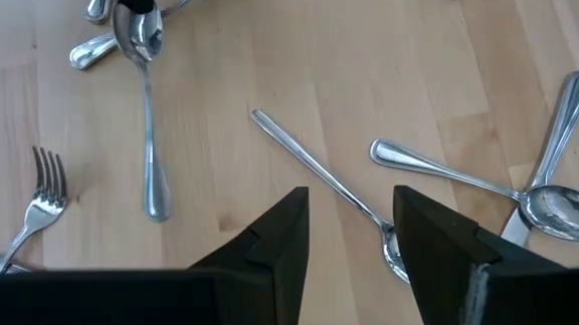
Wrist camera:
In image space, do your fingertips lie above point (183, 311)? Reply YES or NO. YES.
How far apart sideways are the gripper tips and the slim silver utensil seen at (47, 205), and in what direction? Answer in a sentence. The lateral offset of the slim silver utensil seen at (47, 205) from the gripper fingertips is 22.6 cm to the left.
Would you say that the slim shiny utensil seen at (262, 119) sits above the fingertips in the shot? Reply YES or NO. YES.
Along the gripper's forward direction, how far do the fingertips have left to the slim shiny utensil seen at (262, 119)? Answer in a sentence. Along where the gripper points, the separation between its tips and the slim shiny utensil seen at (262, 119) is 16.3 cm.
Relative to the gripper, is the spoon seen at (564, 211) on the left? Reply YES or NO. NO.
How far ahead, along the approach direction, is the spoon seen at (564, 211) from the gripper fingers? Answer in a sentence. The forward offset of the spoon seen at (564, 211) from the gripper's fingertips along the approach axis is 10.5 cm.
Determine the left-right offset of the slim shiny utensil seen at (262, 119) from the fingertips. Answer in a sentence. Compared with the fingertips, the slim shiny utensil seen at (262, 119) sits off to the side by 5.8 cm to the left.
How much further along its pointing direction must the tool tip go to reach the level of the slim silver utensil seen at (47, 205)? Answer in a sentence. The slim silver utensil seen at (47, 205) lies ahead of the gripper tips, along the gripper axis, by 12.7 cm.
